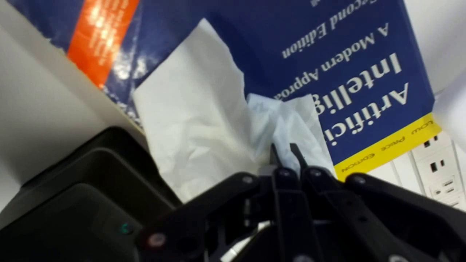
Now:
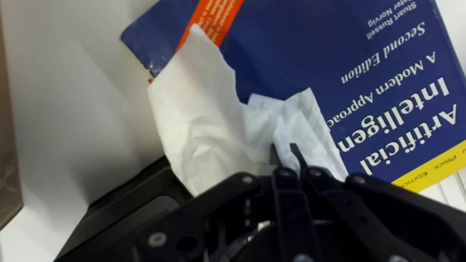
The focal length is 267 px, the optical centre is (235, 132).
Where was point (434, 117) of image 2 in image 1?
[384, 96]
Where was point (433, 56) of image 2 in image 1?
[386, 28]
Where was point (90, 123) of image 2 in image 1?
[7, 97]
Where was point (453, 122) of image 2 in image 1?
[403, 102]
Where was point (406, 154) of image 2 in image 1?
[352, 136]
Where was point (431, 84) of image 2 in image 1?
[383, 60]
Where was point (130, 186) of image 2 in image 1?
[60, 167]
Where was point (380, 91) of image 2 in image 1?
[327, 68]
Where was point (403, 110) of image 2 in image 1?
[351, 88]
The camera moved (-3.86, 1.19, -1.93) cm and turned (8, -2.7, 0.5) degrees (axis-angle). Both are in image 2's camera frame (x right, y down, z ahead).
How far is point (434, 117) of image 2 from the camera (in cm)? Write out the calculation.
In image 1: (384, 96)
Lens distortion: small
Corrected for the turn = (384, 96) rotated by (-8, 2.7, -0.5) degrees = (399, 132)
Parallax in x = 399 - 434 = -35 px
Pixels from centre = 399 - 235 = 164 px
Depth = (focal length * move right - pixels from centre * move ahead) / parallax = (267 * (-3.86) - 164 * (-1.93)) / (-35) = (-1030.62 - (-316.52)) / (-35) = -714.1 / (-35) = 20.4 cm
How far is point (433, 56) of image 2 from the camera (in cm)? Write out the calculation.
In image 1: (386, 28)
Lens distortion: small
Corrected for the turn = (386, 28) rotated by (-8, 2.7, -0.5) degrees = (395, 65)
Parallax in x = 395 - 433 = -38 px
Pixels from centre = 395 - 235 = 160 px
Depth = (focal length * move right - pixels from centre * move ahead) / parallax = (267 * (-3.86) - 160 * (-1.93)) / (-38) = (-1030.62 - (-308.8)) / (-38) = -721.82 / (-38) = 19.0 cm
